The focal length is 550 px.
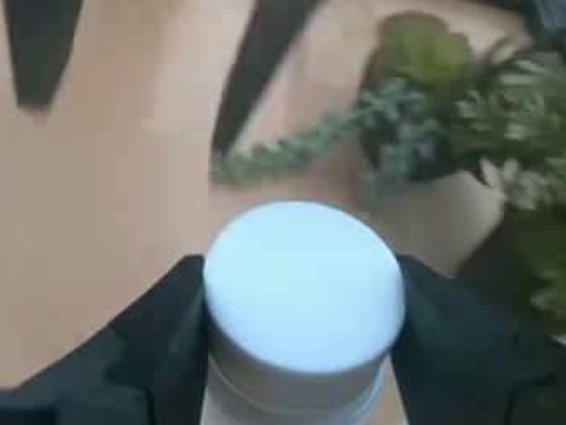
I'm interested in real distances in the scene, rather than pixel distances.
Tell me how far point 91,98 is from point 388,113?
0.186 meters

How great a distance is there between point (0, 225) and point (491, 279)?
0.271m

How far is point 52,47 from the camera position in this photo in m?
0.119

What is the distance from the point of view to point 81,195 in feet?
0.994

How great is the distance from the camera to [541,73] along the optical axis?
0.246m

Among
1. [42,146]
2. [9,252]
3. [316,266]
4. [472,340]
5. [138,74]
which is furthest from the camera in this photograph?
[138,74]

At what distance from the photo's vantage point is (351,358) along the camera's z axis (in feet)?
0.298

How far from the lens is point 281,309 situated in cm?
9.5

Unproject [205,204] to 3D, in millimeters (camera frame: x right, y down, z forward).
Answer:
(-47, -5, 327)

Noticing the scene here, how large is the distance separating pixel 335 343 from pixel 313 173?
27.8 cm

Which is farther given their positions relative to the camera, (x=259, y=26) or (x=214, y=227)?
(x=214, y=227)

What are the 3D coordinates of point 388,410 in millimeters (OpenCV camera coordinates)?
(56, 106, 298)

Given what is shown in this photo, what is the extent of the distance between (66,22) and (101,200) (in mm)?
194

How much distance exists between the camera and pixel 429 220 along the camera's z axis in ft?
1.236

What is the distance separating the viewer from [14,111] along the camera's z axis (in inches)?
12.46

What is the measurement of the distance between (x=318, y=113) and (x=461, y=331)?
33.2 centimetres

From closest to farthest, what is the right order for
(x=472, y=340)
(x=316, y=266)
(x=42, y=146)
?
(x=472, y=340), (x=316, y=266), (x=42, y=146)

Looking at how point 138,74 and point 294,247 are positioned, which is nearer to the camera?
point 294,247

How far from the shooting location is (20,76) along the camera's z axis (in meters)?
0.119

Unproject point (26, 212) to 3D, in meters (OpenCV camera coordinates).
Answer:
(-0.141, 0.000, 0.287)

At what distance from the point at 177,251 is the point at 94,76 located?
13.6cm

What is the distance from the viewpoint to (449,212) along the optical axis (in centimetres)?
38.6
